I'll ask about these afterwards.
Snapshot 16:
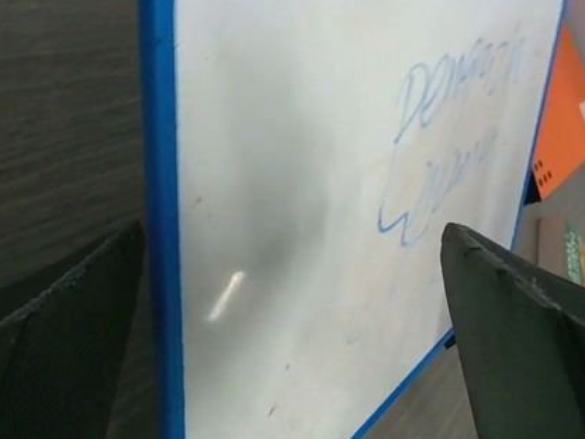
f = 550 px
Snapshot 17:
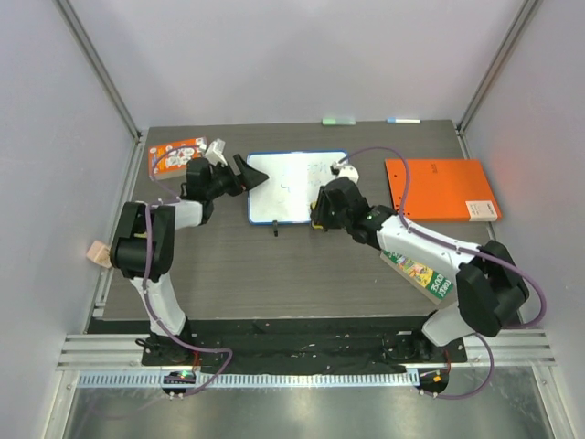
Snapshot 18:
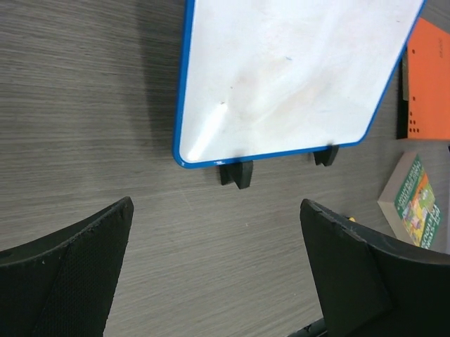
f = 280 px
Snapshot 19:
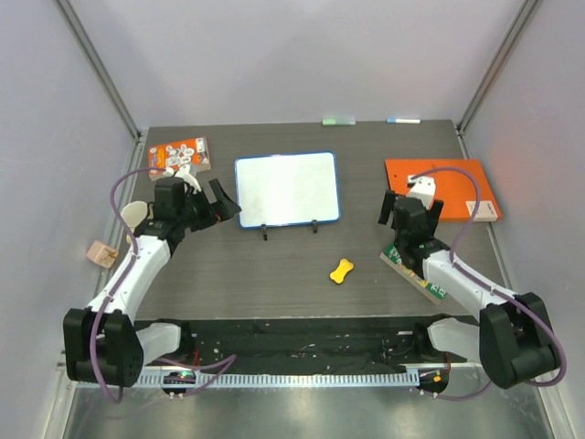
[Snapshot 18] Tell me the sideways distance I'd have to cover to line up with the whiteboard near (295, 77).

7.4cm to the right

